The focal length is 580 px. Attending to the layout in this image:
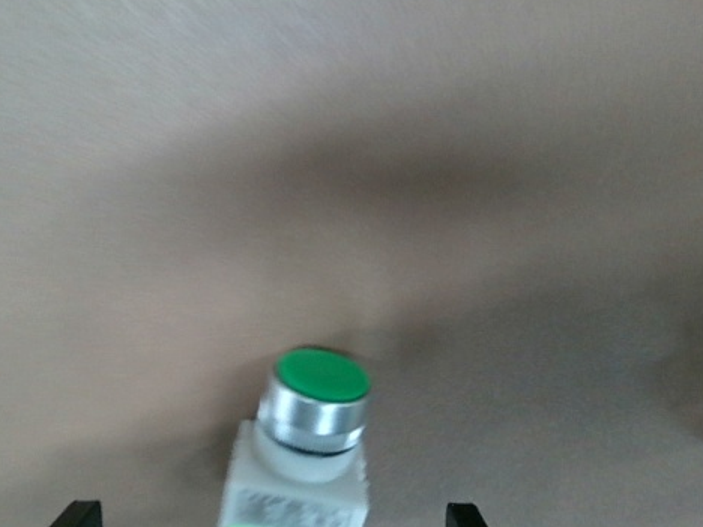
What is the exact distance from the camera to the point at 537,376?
17.2 cm

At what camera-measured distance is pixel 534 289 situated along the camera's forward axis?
0.163 metres

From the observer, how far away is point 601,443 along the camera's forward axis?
18.1 centimetres

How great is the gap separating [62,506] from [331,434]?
0.329ft

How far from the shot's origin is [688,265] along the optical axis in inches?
6.48

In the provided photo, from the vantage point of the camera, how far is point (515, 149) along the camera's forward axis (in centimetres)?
15.1

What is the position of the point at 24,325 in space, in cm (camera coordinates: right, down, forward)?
(-9.2, 1.7, 15.7)

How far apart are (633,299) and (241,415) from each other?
4.58 inches

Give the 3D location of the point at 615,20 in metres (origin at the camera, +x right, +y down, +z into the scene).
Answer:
(0.061, -0.057, 0.143)

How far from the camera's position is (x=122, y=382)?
0.164 m

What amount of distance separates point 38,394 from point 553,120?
161 mm

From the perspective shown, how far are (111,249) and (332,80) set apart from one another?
72 mm

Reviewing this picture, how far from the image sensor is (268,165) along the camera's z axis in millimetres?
148

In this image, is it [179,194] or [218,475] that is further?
[218,475]

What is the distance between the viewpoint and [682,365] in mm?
175

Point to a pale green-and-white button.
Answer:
[296,493]

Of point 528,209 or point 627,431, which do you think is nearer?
point 528,209
